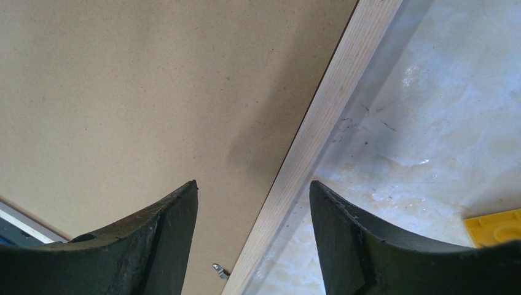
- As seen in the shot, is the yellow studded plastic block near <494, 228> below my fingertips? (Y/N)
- Y
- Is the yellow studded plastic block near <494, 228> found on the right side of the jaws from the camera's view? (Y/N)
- Y
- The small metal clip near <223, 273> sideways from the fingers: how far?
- Left 3.0 cm
